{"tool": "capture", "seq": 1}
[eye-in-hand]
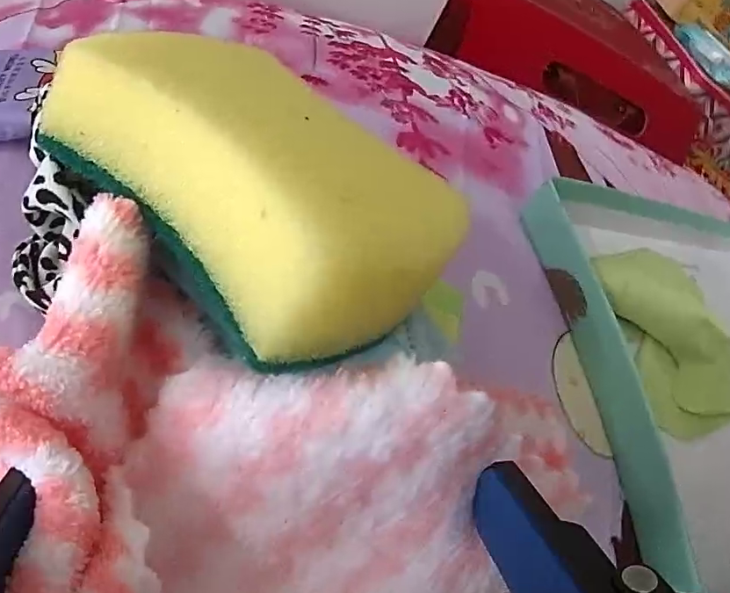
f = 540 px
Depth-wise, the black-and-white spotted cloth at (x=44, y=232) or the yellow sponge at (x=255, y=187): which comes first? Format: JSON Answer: {"estimate": "yellow sponge"}
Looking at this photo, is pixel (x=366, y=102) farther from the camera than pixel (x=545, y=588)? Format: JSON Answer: {"estimate": true}
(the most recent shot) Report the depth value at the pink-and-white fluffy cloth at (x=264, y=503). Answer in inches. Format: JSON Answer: {"estimate_in": 3.8}
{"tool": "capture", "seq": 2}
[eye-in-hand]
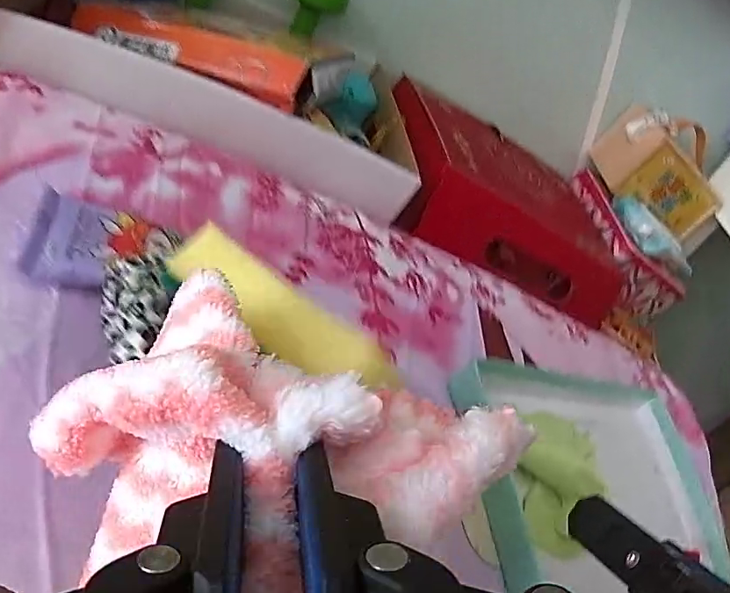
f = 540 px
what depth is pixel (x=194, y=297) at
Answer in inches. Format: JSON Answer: {"estimate_in": 5.3}
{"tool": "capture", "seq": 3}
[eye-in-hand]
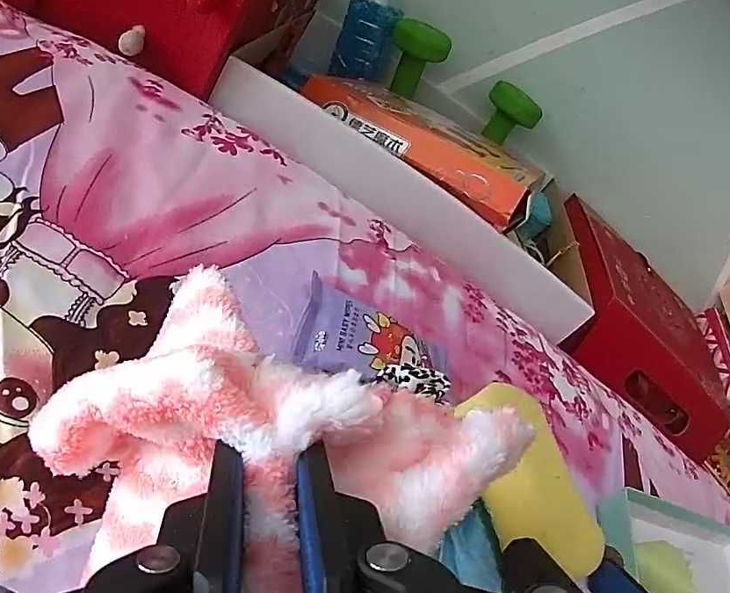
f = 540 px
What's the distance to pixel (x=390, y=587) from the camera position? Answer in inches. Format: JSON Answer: {"estimate_in": 2.7}
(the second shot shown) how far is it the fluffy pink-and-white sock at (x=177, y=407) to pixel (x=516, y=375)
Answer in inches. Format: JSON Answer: {"estimate_in": 12.6}
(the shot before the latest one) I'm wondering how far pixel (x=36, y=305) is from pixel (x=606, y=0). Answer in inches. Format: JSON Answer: {"estimate_in": 31.6}
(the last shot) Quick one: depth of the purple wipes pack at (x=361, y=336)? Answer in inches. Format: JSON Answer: {"estimate_in": 11.9}
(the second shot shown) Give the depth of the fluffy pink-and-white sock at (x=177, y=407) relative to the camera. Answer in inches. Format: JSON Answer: {"estimate_in": 4.2}
